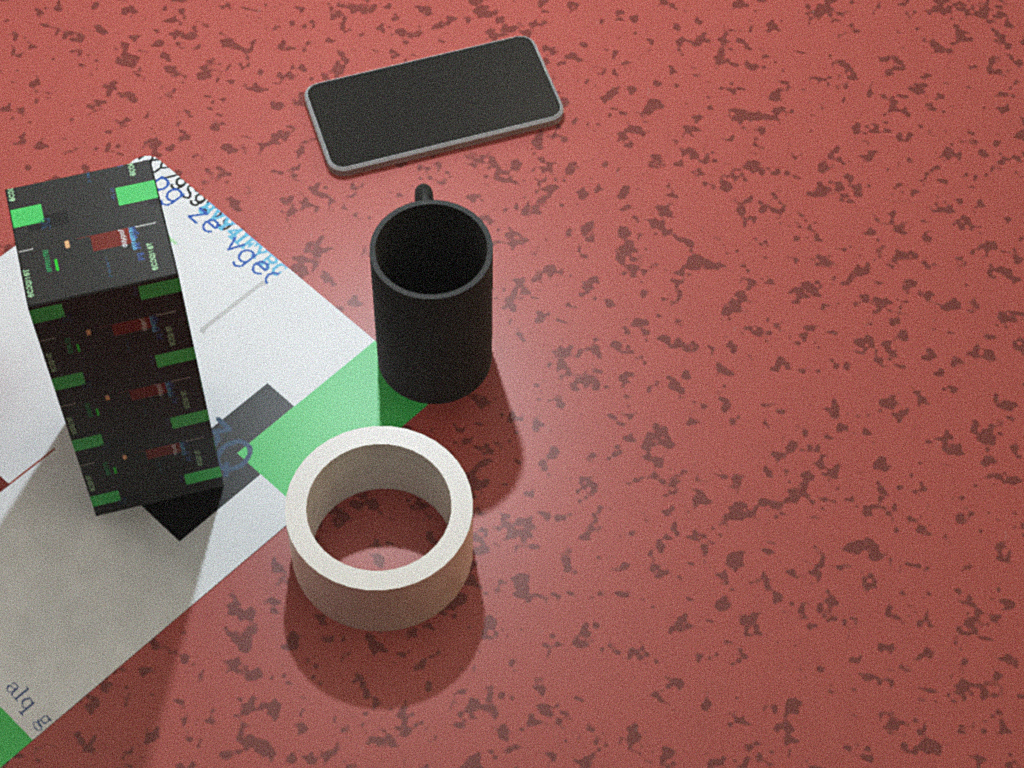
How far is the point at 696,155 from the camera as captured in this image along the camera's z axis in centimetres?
124.5

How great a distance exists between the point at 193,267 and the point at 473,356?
19.0 cm

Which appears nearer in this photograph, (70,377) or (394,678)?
(70,377)

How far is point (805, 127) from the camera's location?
1258 mm

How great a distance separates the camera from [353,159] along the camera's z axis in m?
1.23

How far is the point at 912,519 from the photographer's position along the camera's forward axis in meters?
1.11

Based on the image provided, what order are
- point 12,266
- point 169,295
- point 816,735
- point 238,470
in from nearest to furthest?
1. point 169,295
2. point 816,735
3. point 238,470
4. point 12,266

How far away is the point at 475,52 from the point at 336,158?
4.75 inches

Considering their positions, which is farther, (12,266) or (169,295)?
(12,266)

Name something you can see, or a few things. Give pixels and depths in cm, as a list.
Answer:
- mug (432, 328): 107.9 cm

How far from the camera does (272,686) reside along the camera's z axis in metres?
1.05

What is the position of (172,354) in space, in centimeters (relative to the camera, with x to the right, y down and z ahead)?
(-16.8, -1.5, 99.6)

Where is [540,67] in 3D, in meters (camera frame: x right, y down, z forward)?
(0.018, -0.199, 1.271)

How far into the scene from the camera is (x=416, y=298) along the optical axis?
105.7 centimetres

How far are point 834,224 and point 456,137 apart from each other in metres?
0.24

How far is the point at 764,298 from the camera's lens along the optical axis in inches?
46.73

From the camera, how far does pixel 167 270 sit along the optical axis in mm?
945

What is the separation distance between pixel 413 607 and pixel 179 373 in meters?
0.17
